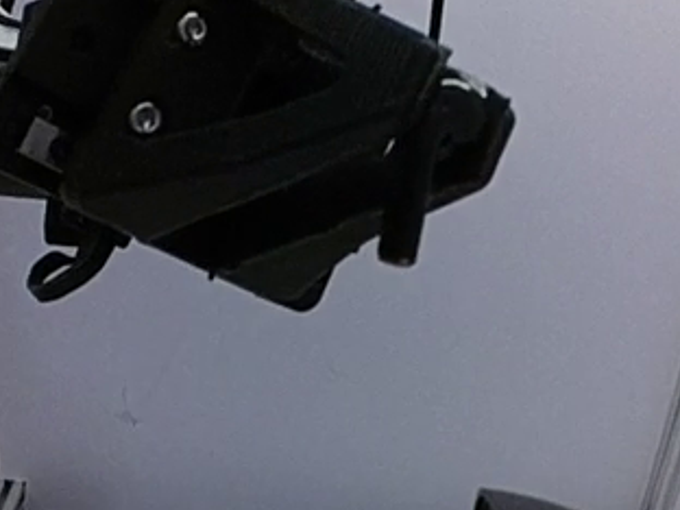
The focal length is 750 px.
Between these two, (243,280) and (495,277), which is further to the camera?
(495,277)

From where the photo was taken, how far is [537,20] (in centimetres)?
75.5

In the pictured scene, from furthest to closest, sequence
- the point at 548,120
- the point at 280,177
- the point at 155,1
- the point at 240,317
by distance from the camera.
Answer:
1. the point at 548,120
2. the point at 240,317
3. the point at 155,1
4. the point at 280,177

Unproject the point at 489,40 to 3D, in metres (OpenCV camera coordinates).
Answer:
(0.150, -0.223, 0.744)

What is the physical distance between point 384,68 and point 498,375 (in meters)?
0.708

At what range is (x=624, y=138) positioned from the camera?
79.7 centimetres

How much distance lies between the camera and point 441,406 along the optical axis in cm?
77.2

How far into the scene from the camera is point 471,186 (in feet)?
0.389

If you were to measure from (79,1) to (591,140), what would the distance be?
28.22 inches

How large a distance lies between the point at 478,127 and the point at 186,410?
637 millimetres

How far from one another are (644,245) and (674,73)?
20.9 cm

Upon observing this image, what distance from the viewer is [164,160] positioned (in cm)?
13.7

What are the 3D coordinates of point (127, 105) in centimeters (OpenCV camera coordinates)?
(-4.3, -3.1, 14.7)

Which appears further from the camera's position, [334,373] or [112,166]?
[334,373]

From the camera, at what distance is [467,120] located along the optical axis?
0.375 feet

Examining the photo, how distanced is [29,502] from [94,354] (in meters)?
0.167

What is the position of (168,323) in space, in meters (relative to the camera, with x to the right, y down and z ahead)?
(-0.161, 0.062, 0.694)

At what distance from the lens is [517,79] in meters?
0.756

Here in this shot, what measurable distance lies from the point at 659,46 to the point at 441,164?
0.798 metres

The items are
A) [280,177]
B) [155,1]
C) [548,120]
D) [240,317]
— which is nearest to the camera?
[280,177]

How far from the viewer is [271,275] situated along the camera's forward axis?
171 mm

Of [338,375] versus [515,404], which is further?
[515,404]

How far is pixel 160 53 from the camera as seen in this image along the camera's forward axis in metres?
0.147
